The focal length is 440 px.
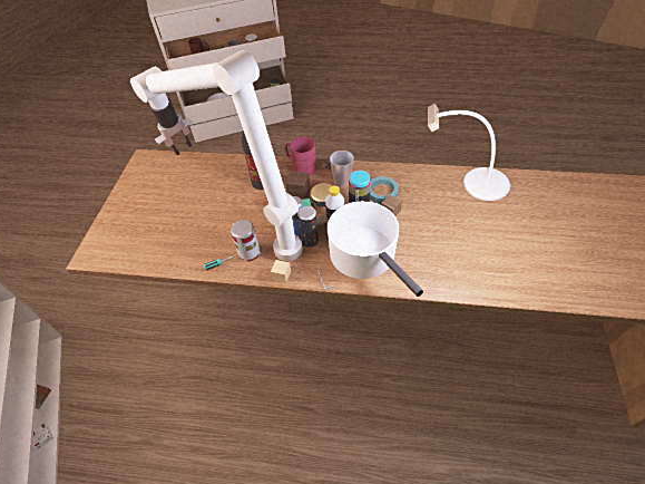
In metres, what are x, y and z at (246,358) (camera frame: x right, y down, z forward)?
(-0.342, 0.525, 1.978)

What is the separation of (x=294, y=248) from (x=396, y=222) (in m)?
0.31

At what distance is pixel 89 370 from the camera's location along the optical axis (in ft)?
6.49

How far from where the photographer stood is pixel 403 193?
1.47 meters

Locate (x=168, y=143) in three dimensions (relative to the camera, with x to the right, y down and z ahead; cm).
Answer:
(-47.3, -30.4, 136.3)

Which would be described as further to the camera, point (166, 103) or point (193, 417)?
point (193, 417)

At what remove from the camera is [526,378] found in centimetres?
185.9

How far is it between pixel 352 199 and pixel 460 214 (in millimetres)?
354

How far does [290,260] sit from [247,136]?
423mm

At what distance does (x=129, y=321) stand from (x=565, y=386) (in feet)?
6.51

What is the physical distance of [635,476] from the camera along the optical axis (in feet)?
5.29

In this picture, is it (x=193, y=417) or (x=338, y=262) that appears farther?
(x=193, y=417)

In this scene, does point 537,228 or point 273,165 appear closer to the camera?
point 273,165

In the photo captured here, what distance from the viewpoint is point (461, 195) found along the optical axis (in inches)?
57.20

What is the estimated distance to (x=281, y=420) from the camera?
70.84 inches

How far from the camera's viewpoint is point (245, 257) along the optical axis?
51.35 inches

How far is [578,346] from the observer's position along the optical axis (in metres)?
1.94
